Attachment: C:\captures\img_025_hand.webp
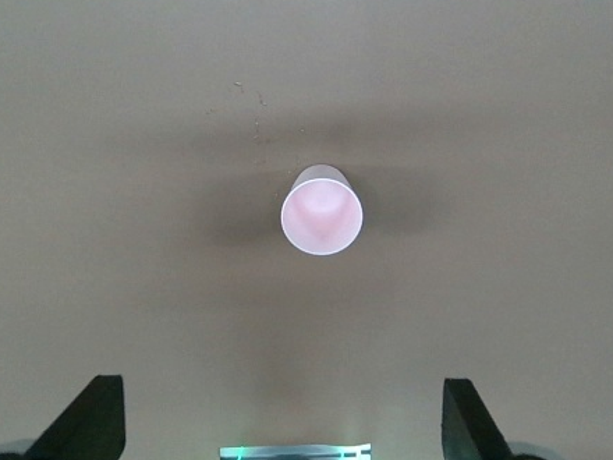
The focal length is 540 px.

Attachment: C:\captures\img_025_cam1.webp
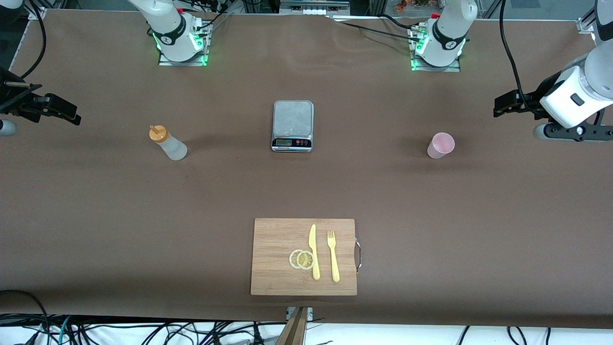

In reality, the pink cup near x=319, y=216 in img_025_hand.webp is 7.8 cm wide.
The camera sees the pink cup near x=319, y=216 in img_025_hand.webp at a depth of 55.0 cm.
